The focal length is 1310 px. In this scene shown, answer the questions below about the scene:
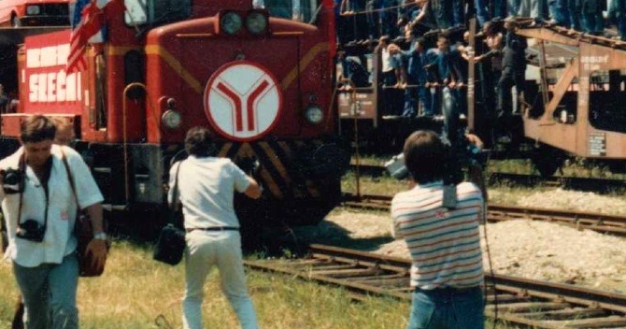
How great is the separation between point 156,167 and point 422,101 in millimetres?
7420

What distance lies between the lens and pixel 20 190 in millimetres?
7048

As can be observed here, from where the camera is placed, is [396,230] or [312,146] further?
[312,146]

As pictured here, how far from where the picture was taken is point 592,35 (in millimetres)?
17974

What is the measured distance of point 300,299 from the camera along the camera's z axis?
1105 cm

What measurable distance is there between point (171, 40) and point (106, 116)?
124cm

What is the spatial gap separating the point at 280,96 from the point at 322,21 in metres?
1.07

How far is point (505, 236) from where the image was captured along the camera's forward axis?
46.9ft

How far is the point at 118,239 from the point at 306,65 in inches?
124

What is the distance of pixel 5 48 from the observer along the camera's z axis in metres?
18.2

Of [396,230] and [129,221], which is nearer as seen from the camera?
[396,230]

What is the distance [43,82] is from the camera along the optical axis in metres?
16.8

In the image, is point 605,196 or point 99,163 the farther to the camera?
point 605,196

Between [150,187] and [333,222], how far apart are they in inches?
143

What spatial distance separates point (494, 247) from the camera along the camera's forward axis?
13837 mm

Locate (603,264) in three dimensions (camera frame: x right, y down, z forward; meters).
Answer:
(2.78, 0.96, 12.65)

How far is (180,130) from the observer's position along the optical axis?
46.1 ft

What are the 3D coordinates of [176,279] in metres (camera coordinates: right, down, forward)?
(-1.31, 1.10, 12.44)

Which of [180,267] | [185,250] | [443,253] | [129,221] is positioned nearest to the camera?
[443,253]

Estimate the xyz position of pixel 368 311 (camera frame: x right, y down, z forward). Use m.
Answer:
(0.44, 1.16, 10.30)

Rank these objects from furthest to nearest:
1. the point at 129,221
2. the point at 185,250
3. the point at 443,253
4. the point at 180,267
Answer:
the point at 129,221 → the point at 180,267 → the point at 185,250 → the point at 443,253

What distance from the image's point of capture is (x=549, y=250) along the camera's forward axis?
13.4m

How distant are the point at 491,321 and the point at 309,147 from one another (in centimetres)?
531
